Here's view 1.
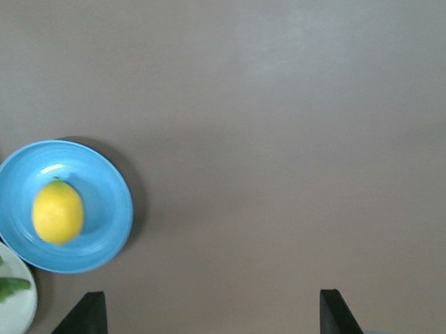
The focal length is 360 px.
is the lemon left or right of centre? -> left
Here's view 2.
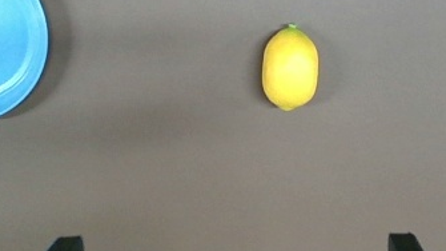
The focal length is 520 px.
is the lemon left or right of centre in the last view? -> right
